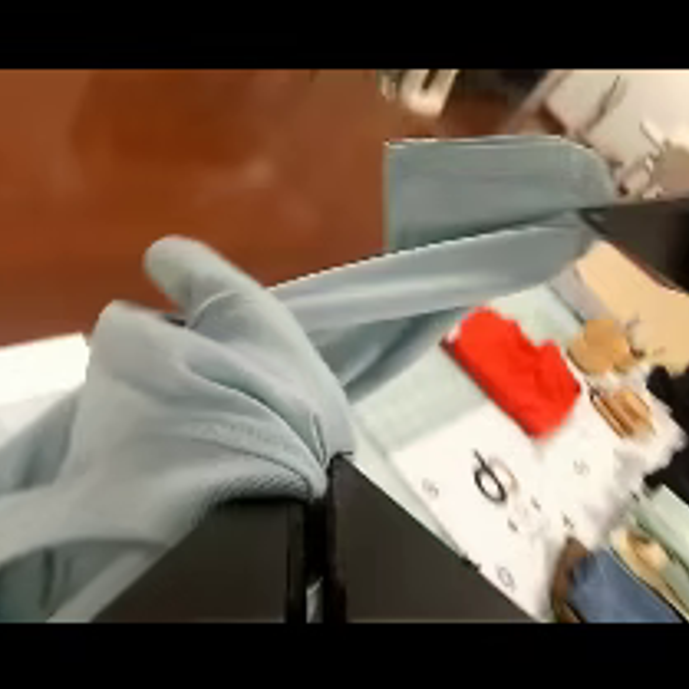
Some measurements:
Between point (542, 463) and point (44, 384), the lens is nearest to point (44, 384).
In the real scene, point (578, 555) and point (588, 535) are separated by 0.088 m, point to point.
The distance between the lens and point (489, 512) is 1.065 m.
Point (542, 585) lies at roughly 1.019 m from the camera.
